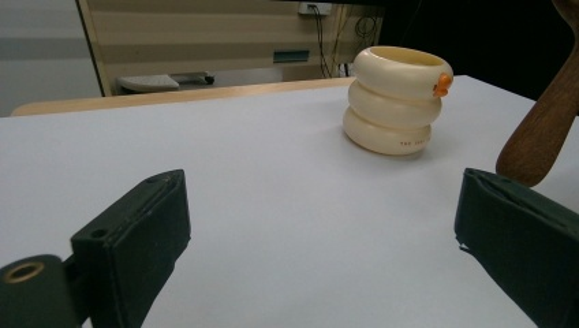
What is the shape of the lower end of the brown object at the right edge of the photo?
Rounded and paddle-like
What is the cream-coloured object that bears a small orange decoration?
It is a cup-like container.
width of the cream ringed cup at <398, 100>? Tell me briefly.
The width of the cream ringed cup at <398, 100> is 9.6 centimetres.
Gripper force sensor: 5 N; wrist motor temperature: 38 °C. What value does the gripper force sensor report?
The gripper force sensor reports 5 N.
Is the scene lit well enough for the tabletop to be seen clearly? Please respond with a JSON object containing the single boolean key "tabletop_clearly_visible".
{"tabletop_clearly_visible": true}
